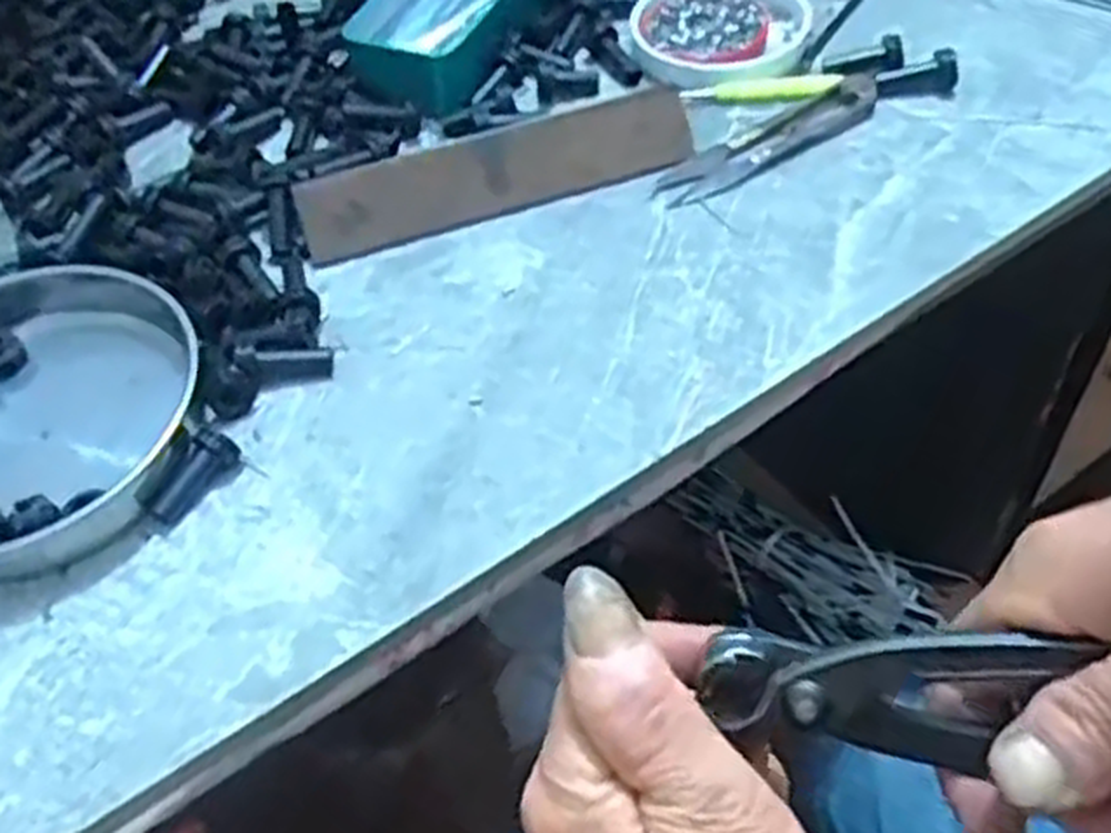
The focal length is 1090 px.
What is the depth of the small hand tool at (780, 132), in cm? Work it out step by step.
Edge pixels: (654, 192), (875, 75)
Physical size across the view ≈ 11.6 cm
Size in pixels = √((875 − 654)² + (192 − 75)²) = 250 px
Depth = focal length × physical size ÷ size in pixels = 1090 × 11.6 ÷ 250 = 50.6 cm
